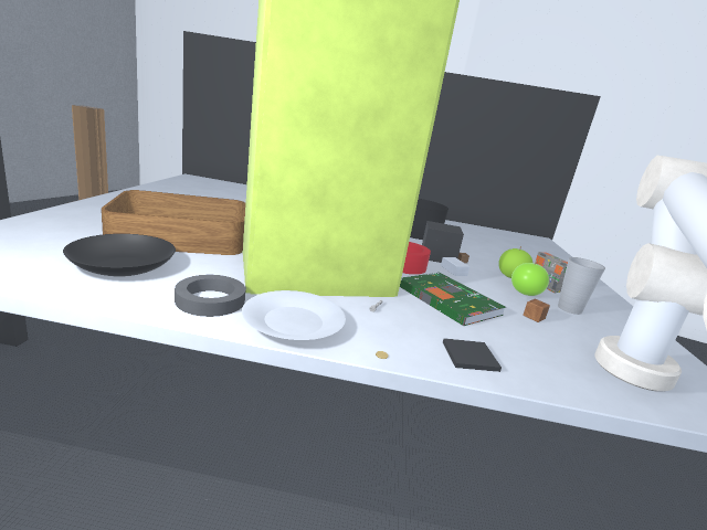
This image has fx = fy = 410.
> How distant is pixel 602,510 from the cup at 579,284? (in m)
0.889 metres.
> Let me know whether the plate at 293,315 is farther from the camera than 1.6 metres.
No.
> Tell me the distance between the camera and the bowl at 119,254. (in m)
0.806 metres.
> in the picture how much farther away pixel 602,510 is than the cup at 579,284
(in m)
0.418 metres.
